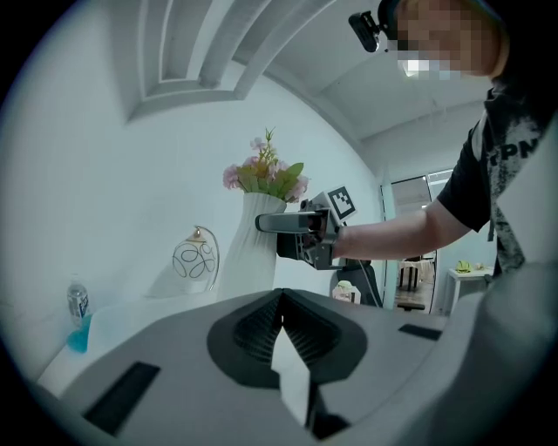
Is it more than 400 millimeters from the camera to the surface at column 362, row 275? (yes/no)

Yes

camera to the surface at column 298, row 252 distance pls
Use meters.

0.265 meters

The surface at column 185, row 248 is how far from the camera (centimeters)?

31.2 centimeters

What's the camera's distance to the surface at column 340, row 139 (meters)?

1.374 meters

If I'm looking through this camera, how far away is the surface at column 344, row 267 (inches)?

39.4 inches

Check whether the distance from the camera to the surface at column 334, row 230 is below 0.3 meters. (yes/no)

Yes

